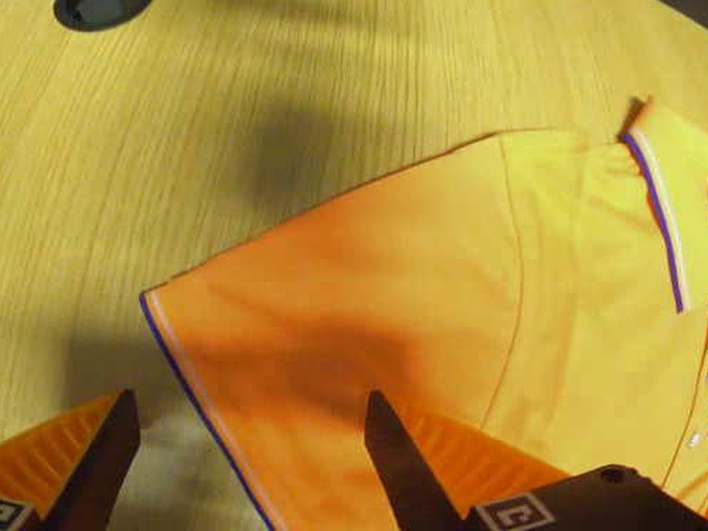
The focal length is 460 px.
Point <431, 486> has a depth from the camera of 10.0 centimeters.
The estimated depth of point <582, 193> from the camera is 20.8 centimeters.
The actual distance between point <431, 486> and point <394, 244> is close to 11.1 centimeters.
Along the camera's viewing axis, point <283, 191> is 18.2 centimeters out.
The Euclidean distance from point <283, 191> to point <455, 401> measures 12.3 centimeters.
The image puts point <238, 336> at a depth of 16.7 centimeters.
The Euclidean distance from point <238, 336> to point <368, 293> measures 5.4 centimeters.
